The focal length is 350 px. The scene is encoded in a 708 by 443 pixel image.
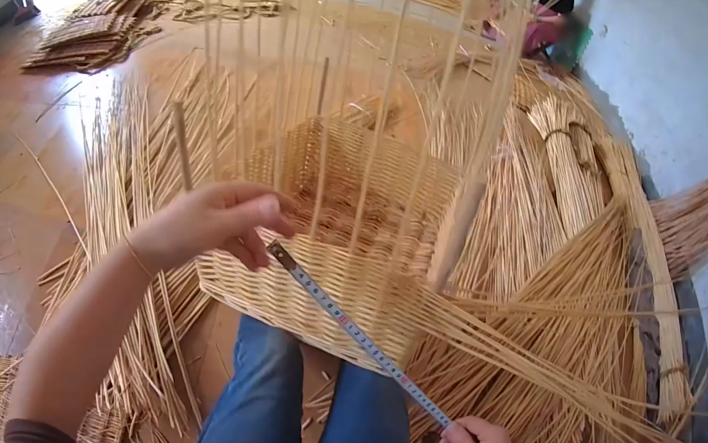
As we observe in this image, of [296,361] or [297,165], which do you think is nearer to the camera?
[296,361]

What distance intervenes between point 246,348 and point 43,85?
1.902 meters

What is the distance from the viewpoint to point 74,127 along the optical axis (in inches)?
44.96

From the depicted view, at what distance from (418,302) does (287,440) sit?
0.291 metres

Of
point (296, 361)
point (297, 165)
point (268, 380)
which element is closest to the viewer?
point (268, 380)

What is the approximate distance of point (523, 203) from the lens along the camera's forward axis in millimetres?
1376

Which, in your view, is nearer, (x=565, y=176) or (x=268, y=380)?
(x=268, y=380)

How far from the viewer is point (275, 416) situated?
45.0 cm

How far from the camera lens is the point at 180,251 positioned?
0.840 ft

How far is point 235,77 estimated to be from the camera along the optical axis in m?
1.559

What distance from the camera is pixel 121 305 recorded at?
22.2 centimetres

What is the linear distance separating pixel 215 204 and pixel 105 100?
1.542 metres

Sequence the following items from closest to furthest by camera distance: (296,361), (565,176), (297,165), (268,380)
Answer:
(268,380), (296,361), (297,165), (565,176)

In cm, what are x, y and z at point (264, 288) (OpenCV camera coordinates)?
(-14.6, 11.2, 55.3)

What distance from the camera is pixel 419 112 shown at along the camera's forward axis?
1648 mm

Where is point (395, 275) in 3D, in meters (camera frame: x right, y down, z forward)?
(0.055, 0.071, 0.449)

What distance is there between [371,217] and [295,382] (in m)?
0.477

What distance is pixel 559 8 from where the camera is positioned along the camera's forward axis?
8.719 feet

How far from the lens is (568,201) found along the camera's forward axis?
148.8 cm

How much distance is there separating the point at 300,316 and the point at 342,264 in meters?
0.146

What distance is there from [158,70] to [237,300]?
1.485 m

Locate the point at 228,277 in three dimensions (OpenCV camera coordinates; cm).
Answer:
(-22.1, 10.1, 58.2)
